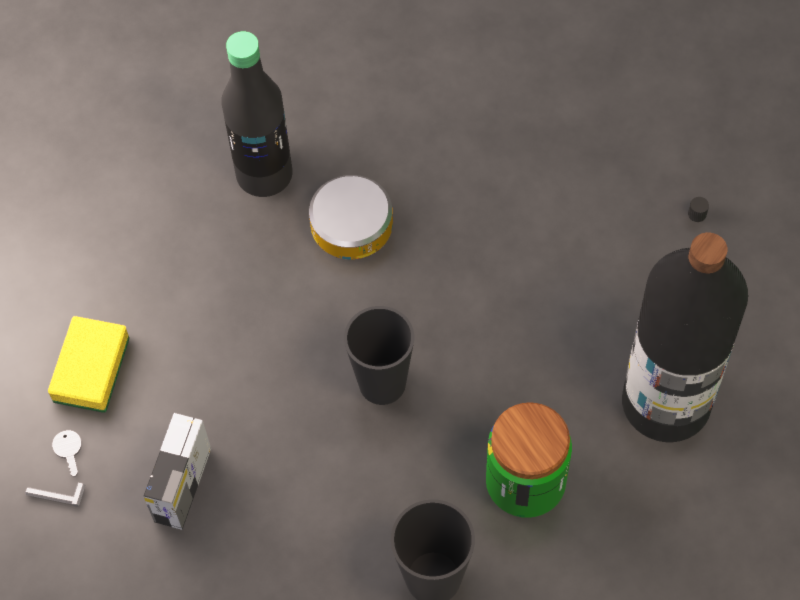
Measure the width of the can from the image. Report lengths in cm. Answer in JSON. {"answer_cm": 8}
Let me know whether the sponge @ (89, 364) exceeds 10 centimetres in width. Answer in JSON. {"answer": false}
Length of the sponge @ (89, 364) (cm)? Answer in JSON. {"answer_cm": 9}
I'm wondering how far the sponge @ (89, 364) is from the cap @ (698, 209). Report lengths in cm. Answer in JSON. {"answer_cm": 63}
